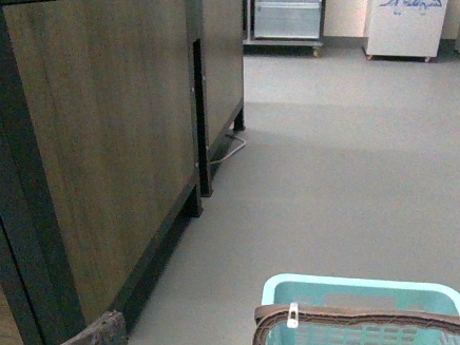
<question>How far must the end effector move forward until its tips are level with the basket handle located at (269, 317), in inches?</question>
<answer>Ignoring sideways offset, the basket handle located at (269, 317) is ahead of the fingertips along the gripper's pointing direction by 10 in.</answer>
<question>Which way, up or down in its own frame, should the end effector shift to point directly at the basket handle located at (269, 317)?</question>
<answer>For pointing at the basket handle located at (269, 317), the required vertical shift in the gripper frame is down.</answer>
